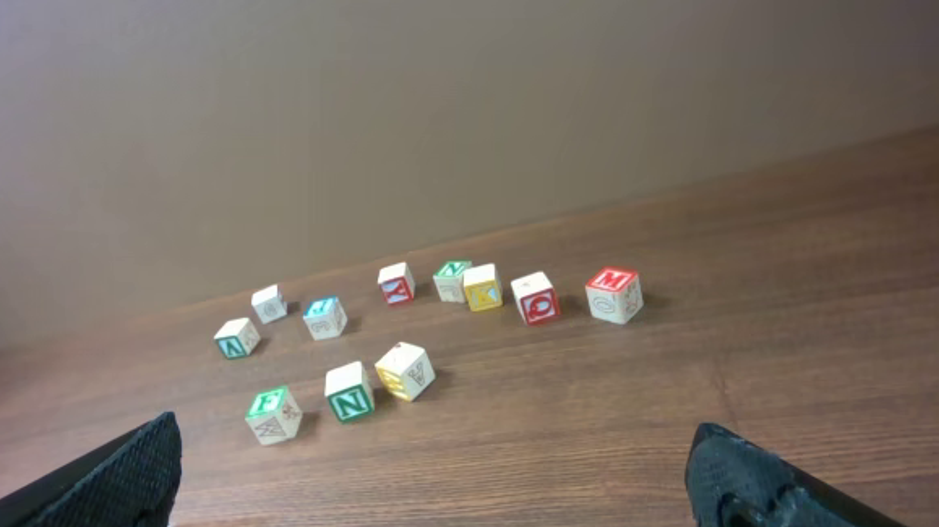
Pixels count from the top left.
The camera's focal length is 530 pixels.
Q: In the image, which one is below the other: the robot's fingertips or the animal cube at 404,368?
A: The robot's fingertips appear below the animal cube at 404,368 in the image.
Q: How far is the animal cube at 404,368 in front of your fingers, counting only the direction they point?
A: 254 millimeters from the fingertips.
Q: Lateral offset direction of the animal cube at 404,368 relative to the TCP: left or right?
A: Left.
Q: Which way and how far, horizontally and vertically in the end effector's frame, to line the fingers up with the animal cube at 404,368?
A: Shift 24 millimeters to the left and 173 millimeters down.
